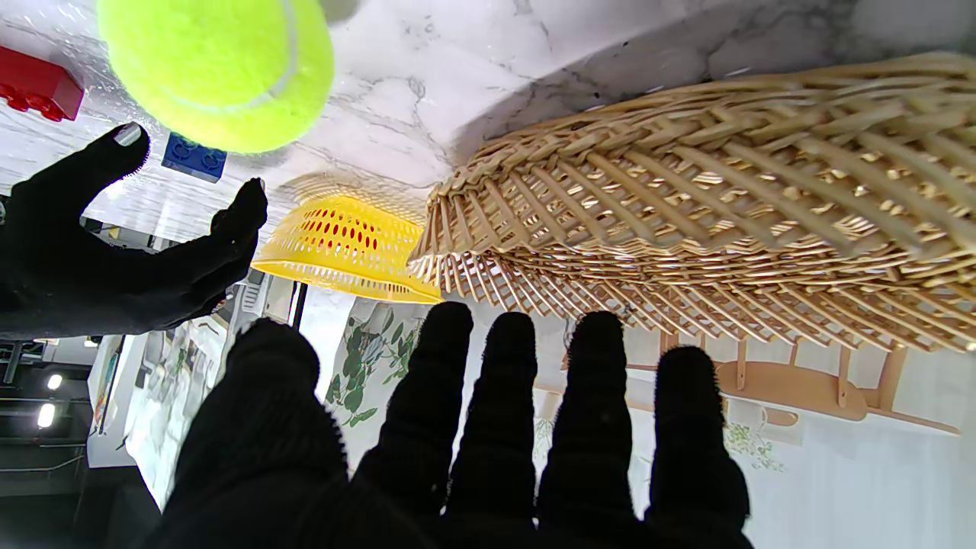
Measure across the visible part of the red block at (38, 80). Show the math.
True size ≈ 2.8 cm
Edge pixels: (29, 108), (45, 61)
Size in the image = √((45 - 29)² + (108 - 61)²) = 50 px
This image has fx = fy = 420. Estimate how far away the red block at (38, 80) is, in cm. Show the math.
Distance from the camera = focal length × true size / size in the image = 420 × 2.8 / 50 = 23.5 cm
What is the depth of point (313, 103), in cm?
13.9
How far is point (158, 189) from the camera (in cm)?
45.6
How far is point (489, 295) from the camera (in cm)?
34.5
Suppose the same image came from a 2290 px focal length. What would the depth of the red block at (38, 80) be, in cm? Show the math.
Distance from the camera = focal length × true size / size in the image = 2290 × 2.8 / 50 = 128.2 cm
